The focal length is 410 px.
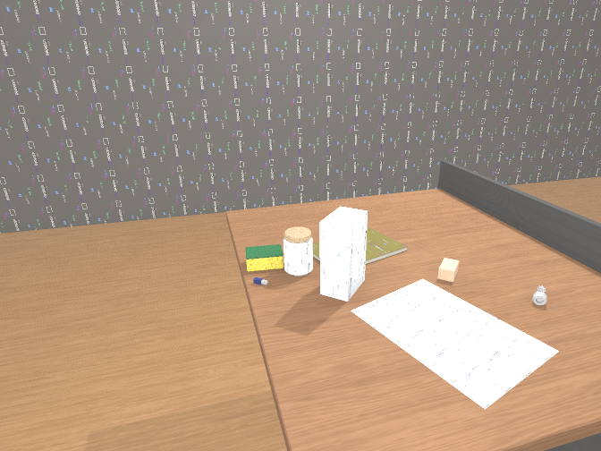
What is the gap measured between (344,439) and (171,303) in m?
1.885

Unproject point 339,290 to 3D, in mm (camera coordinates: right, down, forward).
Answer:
(80, 133, 832)

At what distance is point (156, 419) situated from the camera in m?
1.547

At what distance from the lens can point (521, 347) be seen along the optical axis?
0.689 metres

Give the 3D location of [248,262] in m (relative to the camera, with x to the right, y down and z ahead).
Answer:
(-0.119, 0.086, 0.947)

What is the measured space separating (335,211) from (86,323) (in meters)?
1.793

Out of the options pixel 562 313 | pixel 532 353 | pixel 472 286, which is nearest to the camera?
pixel 532 353

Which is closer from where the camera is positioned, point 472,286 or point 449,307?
point 449,307

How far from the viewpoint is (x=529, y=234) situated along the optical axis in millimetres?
1101

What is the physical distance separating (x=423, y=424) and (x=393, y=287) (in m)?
0.353

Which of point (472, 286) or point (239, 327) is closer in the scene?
point (472, 286)

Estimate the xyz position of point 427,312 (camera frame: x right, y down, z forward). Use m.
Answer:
(0.247, 0.171, 0.790)

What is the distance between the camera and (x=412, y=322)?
0.762m

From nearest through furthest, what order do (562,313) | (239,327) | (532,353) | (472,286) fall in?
(532,353)
(562,313)
(472,286)
(239,327)

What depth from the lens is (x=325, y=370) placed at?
654 mm

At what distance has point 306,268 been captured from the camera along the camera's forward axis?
0.924m

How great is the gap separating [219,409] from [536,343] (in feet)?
4.069

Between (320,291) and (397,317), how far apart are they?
16.8 cm

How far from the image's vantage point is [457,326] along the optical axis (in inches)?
29.46

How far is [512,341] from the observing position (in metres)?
0.705

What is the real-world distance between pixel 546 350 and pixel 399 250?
410 mm

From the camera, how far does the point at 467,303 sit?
0.813m
